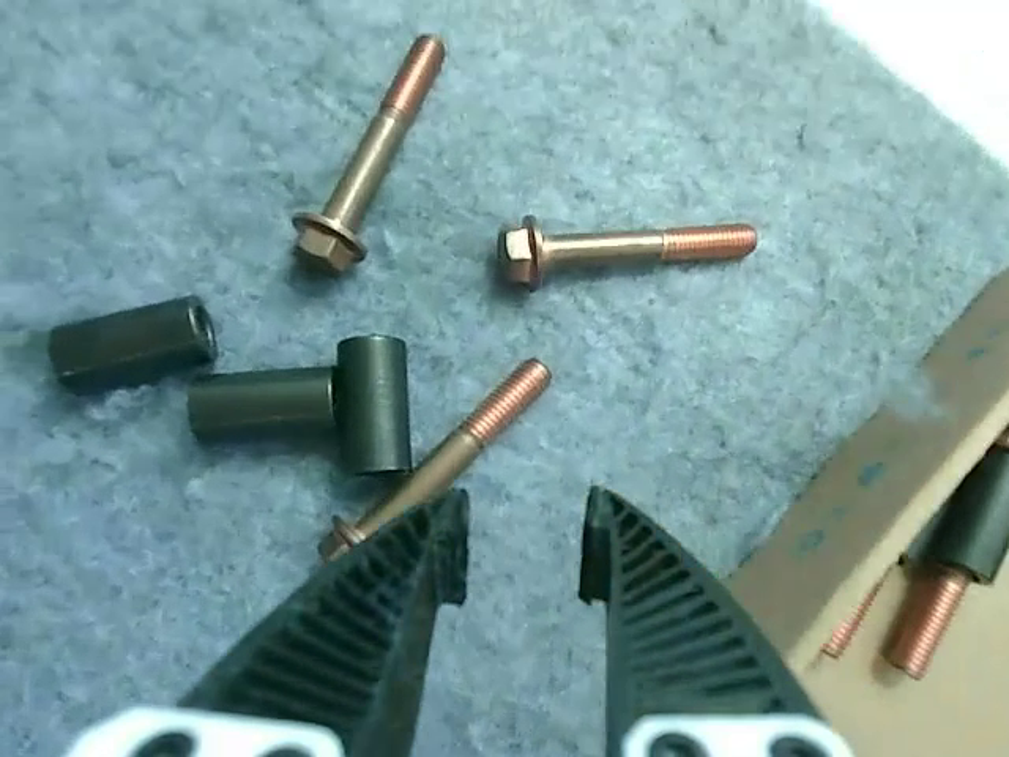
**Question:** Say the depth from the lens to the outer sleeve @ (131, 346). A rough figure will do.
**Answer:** Roughly 7 inches from the viewpoint.

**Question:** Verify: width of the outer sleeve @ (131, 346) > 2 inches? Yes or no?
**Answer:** No.

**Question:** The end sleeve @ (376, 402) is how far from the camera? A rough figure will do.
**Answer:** Around 7 inches.

